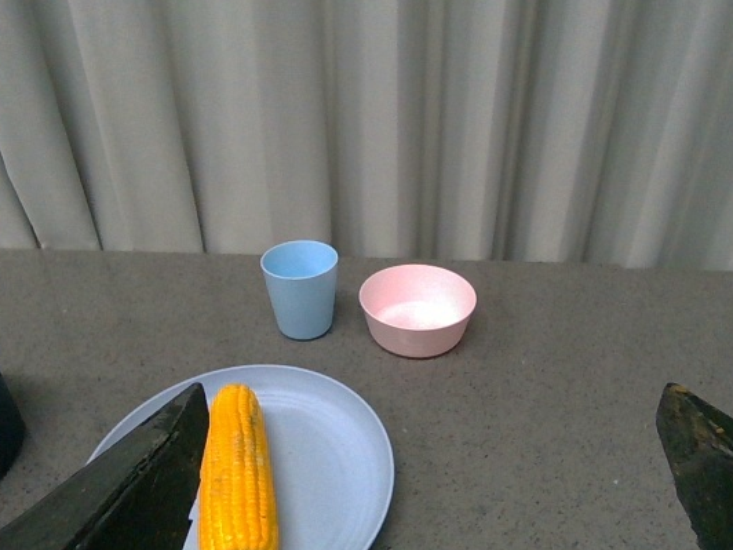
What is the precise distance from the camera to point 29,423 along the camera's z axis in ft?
1.56

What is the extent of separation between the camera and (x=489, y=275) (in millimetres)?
687

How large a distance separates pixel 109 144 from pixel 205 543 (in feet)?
1.62

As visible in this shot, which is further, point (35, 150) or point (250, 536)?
point (35, 150)

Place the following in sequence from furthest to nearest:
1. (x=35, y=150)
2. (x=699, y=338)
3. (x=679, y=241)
(x=679, y=241)
(x=35, y=150)
(x=699, y=338)

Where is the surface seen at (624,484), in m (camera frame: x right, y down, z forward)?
(0.195, 0.158, 0.408)

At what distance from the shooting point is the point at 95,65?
23.58 inches

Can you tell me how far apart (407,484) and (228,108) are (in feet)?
1.50

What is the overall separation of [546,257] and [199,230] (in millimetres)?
460

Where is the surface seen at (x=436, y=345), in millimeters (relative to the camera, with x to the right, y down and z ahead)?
(67, 68, 528)

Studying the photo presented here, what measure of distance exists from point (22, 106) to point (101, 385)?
346mm

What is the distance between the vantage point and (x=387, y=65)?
606 millimetres

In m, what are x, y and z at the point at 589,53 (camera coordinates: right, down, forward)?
(0.244, -0.243, 0.592)

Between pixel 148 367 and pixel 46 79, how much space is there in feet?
1.19

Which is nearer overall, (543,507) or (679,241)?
(543,507)

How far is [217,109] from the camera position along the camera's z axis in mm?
642

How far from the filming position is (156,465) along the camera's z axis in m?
0.08

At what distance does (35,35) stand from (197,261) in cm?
30.9

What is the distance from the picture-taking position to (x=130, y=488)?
0.242 ft

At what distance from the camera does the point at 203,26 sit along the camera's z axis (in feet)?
1.96

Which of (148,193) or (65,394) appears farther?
(148,193)

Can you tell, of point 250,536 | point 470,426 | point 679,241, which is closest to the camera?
point 250,536

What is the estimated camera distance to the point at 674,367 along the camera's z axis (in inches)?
20.61
